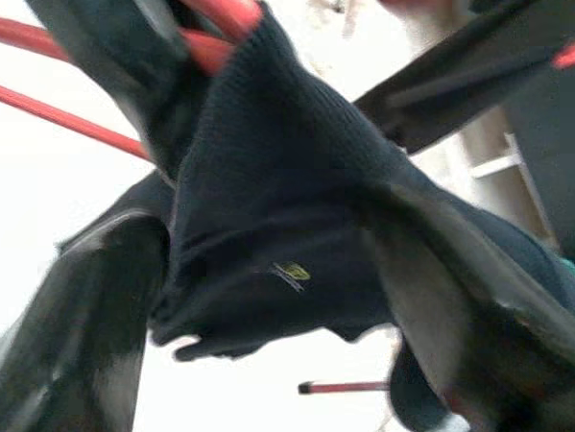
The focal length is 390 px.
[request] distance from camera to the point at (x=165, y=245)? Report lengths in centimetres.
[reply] The camera is 8.2 centimetres from the point at (x=165, y=245).
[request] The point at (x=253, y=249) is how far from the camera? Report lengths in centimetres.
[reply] The point at (x=253, y=249) sits about 12.2 centimetres away.
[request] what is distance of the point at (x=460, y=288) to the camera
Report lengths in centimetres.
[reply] Around 6.1 centimetres.
